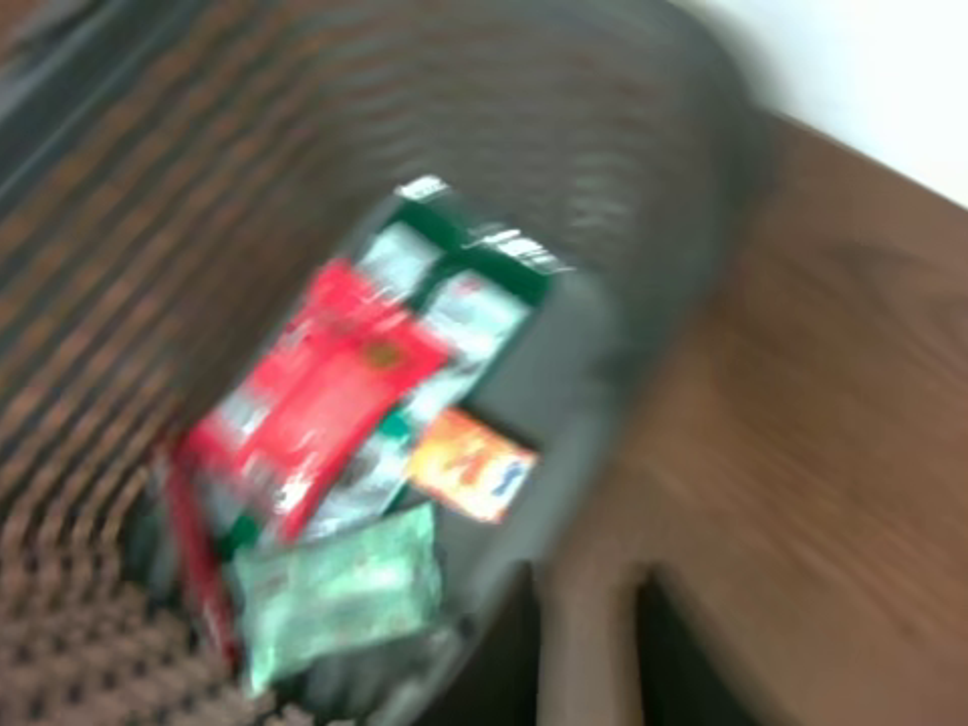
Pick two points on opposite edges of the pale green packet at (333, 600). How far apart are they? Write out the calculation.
Actual size ~ 12.5 cm
Opposite edges: (243, 624), (438, 573)
Size in the image = sqrt((438 - 243)**2 + (624 - 573)**2) = 202 px
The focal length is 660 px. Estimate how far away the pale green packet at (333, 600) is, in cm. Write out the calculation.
Distance from the camera = focal length * actual size / size in the image = 660 * 12.5 / 202 = 40.8 cm
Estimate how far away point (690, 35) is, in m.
0.30
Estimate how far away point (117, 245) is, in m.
0.35
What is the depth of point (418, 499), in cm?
45.8
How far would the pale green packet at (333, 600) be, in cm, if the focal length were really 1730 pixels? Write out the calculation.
Distance from the camera = focal length * actual size / size in the image = 1730 * 12.5 / 202 = 107.1 cm
